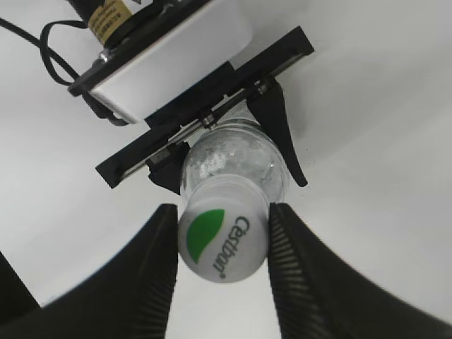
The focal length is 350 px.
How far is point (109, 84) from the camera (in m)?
0.13
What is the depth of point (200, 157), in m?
0.16
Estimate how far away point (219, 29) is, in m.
0.13
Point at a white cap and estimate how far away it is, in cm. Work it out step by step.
Position in the image: (223, 225)
Endpoints: (222, 282), (224, 174)
Size in pixels = sqrt((224 - 222)**2 + (282 - 174)**2) = 108 px
Real size ~ 3.4 cm
Distance from the camera = focal length * real size / size in pixels = 350 * 3.4 / 108 = 11.0 cm
